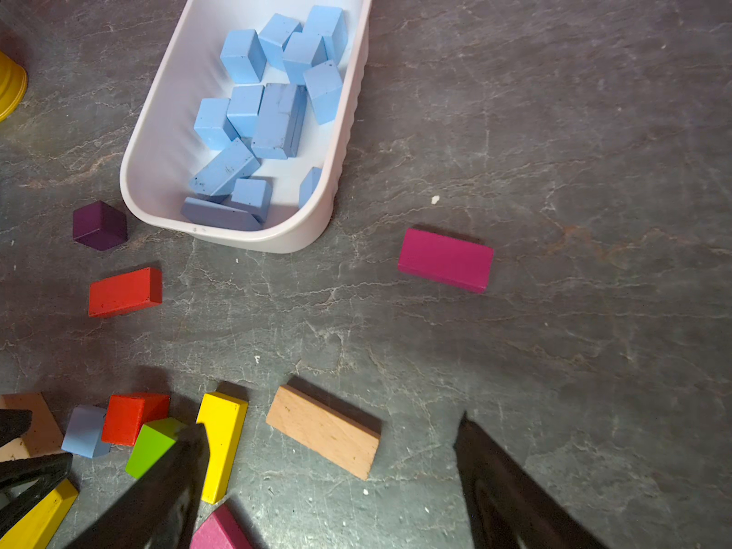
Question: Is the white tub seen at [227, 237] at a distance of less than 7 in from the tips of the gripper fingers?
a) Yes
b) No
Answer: a) Yes

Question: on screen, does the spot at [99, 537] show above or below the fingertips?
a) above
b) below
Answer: b) below

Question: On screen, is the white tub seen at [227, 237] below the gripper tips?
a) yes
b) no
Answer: b) no

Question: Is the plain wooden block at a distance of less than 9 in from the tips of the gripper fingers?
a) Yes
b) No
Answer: a) Yes

